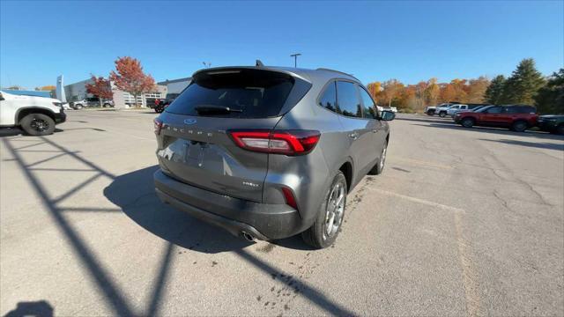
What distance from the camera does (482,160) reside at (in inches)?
279

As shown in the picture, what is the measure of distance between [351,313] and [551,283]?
1932mm

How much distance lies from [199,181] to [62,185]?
3.38 m

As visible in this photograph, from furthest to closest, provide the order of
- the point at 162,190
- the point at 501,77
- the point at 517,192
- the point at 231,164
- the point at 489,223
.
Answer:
the point at 501,77 > the point at 517,192 > the point at 489,223 > the point at 162,190 > the point at 231,164

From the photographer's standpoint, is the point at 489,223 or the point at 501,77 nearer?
the point at 489,223

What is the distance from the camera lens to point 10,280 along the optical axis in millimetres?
2021

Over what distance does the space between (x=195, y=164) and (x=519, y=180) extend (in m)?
6.56

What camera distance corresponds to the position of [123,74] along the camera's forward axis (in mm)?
42188

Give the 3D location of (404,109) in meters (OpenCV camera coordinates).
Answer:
(34.27, -13.63, 68.88)

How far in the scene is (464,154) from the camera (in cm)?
791

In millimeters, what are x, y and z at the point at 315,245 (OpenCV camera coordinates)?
(332, 872, 2482)

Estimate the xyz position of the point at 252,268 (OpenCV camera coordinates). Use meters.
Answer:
(-0.27, 1.02, 2.29)

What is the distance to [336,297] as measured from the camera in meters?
1.99

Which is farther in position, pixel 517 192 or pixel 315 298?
pixel 517 192

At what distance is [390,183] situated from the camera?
4770 mm

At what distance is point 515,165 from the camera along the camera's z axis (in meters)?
6.64

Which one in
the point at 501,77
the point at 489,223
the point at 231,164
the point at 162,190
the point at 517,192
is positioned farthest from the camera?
the point at 501,77

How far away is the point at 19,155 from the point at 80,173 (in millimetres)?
2634

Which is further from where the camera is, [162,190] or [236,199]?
[162,190]

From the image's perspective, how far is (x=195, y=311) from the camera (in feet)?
5.96

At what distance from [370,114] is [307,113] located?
222 centimetres

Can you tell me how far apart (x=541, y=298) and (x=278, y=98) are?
2.73m

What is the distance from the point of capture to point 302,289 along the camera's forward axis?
2061mm
